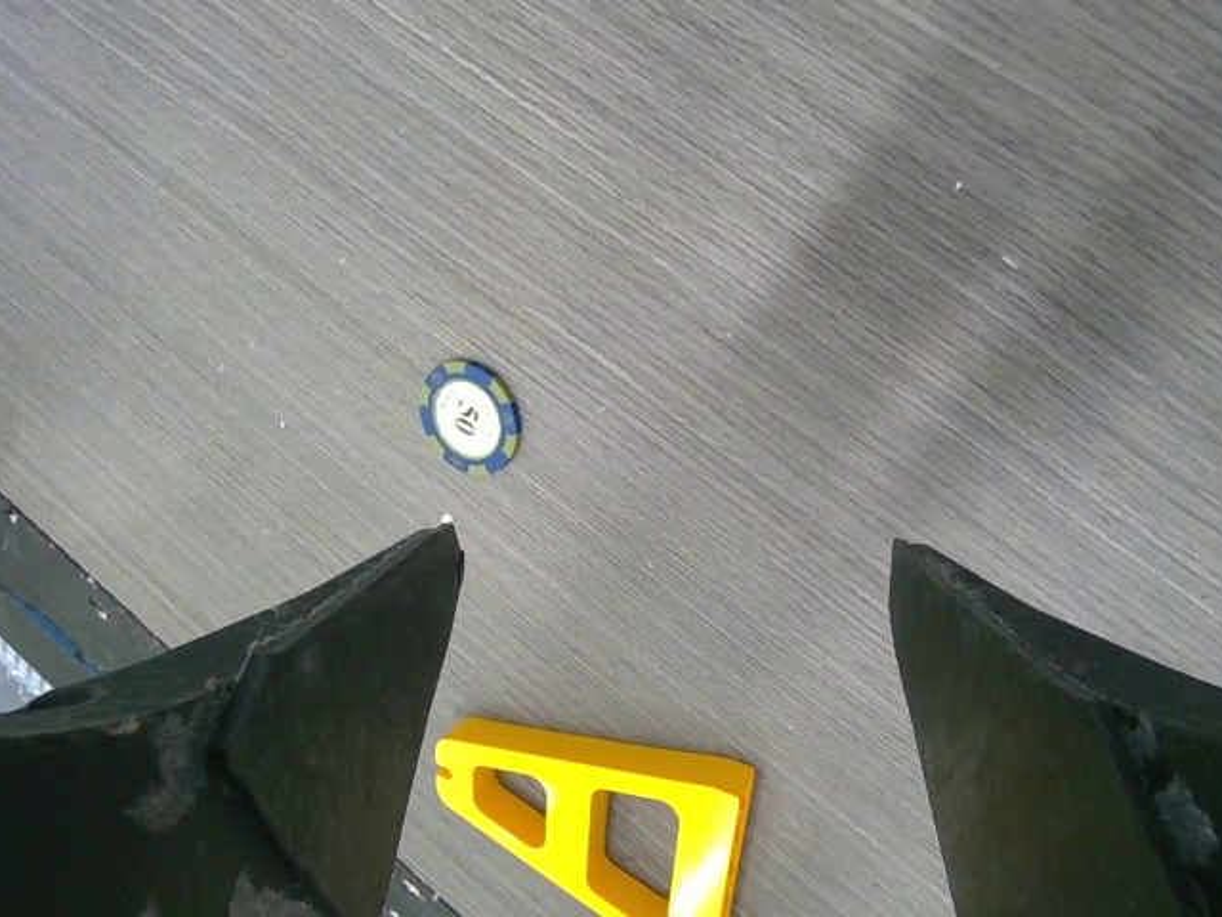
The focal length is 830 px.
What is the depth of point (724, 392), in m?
0.24
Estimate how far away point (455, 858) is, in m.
0.37
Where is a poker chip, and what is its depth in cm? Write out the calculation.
Pixel: (470, 409)
Endpoints: (437, 366), (505, 466)
Apparent size = √((505 - 437)² + (466 - 366)²) = 121 px
Actual size ≈ 4.0 cm
Distance from the camera = focal length · actual size / apparent size = 830 · 4.0 / 121 = 27.4 cm
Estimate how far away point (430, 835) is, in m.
0.37
